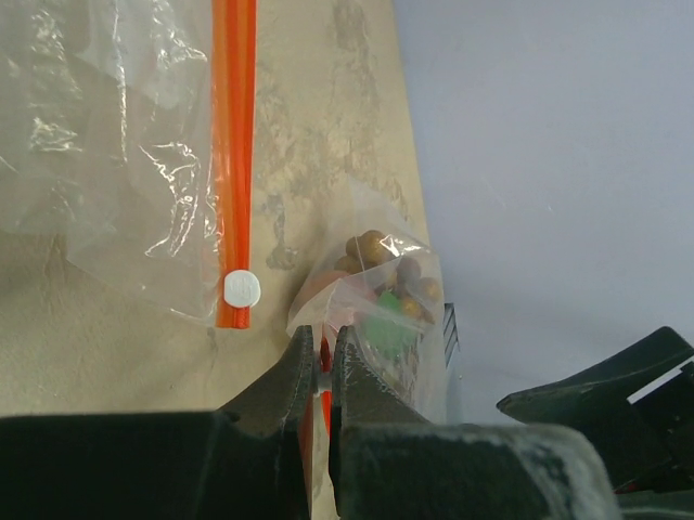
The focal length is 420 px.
The spot at (48, 375) — depth?
16.4 centimeters
I need to know which is nearer the camera, the spot at (9, 369) or the spot at (634, 275).
The spot at (9, 369)
what depth is the spot at (638, 219) at
56.0 centimeters
Which of the spot at (277, 39) and the spot at (76, 105) is the camera farther from?
The spot at (277, 39)
How far from the camera would you say the spot at (489, 22) is?
52.6 centimeters
